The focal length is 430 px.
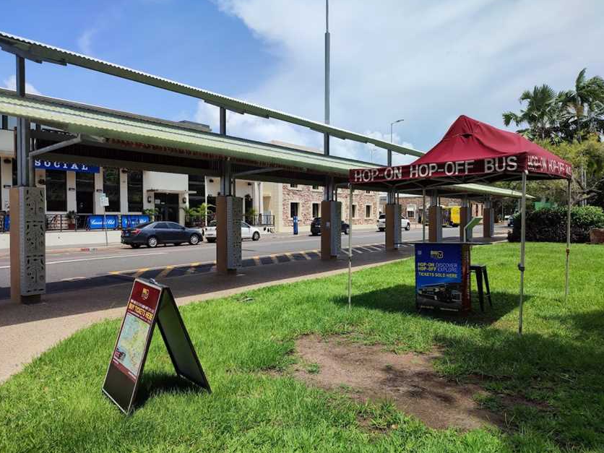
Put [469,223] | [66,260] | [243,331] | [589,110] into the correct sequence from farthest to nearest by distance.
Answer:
[589,110] → [66,260] → [469,223] → [243,331]

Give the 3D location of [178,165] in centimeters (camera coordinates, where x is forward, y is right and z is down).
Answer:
(1207, -347, -172)

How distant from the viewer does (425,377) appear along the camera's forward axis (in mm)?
4532

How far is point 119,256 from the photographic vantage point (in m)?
18.0

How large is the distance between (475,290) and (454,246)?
297cm

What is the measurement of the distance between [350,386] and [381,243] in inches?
855

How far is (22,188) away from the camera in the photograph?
808 cm

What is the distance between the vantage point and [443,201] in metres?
78.4

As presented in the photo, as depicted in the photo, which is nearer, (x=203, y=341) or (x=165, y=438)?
(x=165, y=438)

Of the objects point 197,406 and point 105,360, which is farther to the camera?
point 105,360

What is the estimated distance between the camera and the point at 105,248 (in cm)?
2353

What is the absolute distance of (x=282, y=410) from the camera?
145 inches

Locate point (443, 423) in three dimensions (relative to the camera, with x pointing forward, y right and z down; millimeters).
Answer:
(3568, 1177, 1638)

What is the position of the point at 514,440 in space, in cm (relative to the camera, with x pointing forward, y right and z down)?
(322, 160, 161)

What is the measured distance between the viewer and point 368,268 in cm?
1321

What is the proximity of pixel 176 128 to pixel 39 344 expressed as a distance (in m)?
7.79

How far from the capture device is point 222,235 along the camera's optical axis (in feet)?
41.2

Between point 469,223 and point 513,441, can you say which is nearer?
point 513,441

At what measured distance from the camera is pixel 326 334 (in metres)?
6.09

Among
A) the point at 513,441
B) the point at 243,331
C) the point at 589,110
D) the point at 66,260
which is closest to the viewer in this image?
the point at 513,441

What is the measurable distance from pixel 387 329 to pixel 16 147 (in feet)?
25.6

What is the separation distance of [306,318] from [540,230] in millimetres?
19215

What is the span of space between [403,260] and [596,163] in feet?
62.2
